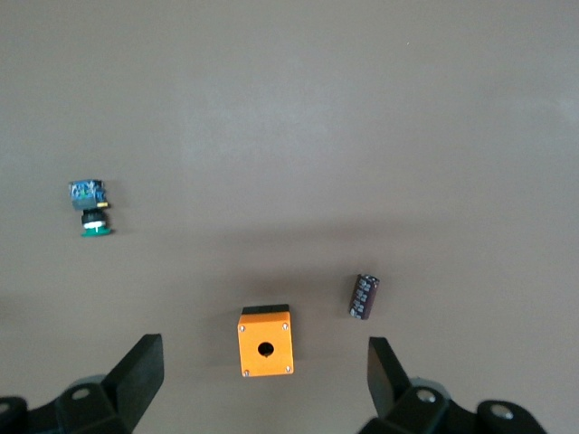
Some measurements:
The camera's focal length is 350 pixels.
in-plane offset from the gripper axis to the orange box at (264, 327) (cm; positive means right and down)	(-2, 12)
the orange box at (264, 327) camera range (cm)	48
